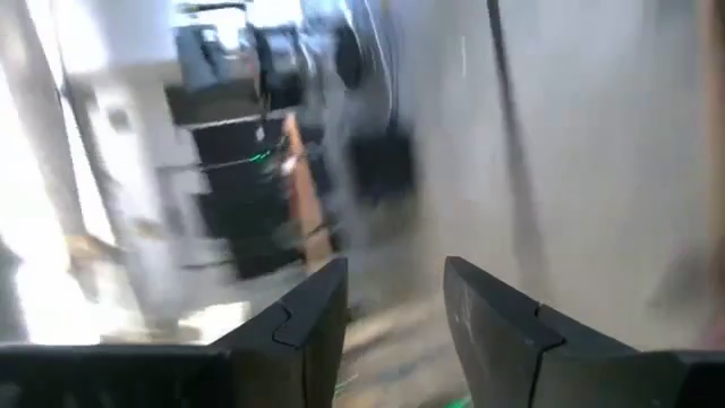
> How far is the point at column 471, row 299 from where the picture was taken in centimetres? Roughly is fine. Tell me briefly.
Approximately 8 centimetres.
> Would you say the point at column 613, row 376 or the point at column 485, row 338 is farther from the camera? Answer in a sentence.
The point at column 485, row 338 is deeper.
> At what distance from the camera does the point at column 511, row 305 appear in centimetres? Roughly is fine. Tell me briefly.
7 centimetres, roughly.
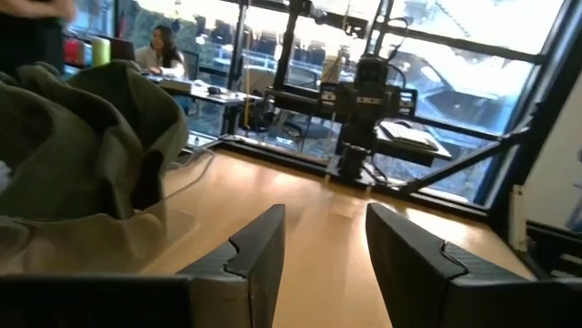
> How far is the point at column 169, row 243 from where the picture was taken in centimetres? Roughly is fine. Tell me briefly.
Approximately 39 centimetres.
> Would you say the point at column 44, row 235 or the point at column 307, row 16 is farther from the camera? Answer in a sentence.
The point at column 307, row 16 is deeper.
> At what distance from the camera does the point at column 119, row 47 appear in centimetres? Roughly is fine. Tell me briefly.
245 centimetres, roughly.
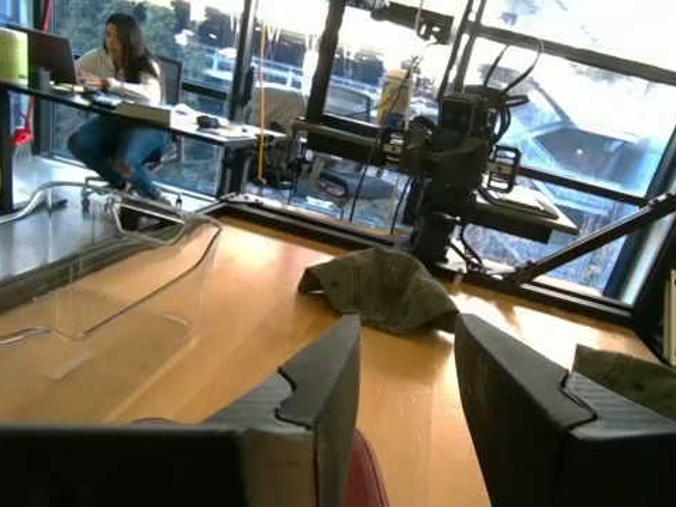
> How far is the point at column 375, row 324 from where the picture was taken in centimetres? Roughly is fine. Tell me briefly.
Approximately 55 centimetres.
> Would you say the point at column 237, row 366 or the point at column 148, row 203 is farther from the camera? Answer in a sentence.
The point at column 148, row 203 is deeper.
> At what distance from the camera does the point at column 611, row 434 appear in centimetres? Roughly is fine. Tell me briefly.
5 centimetres, roughly.
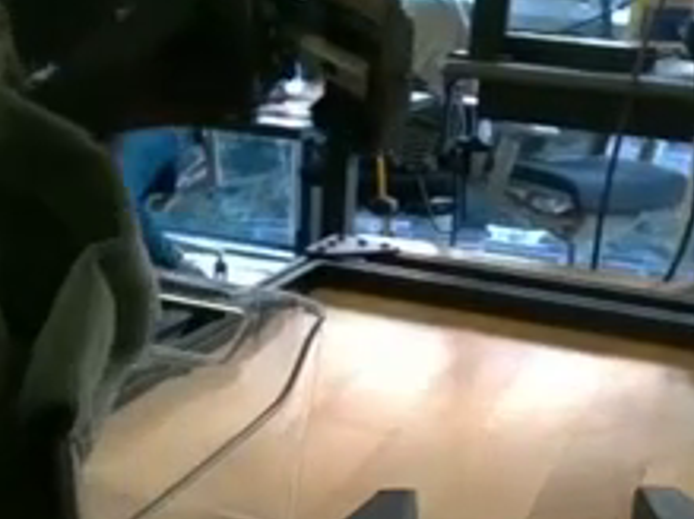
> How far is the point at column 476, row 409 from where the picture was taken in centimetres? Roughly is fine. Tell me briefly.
Approximately 62 centimetres.
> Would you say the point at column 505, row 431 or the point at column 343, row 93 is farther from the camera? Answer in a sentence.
The point at column 505, row 431 is deeper.
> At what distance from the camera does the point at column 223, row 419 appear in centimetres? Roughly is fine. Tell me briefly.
59 centimetres, roughly.
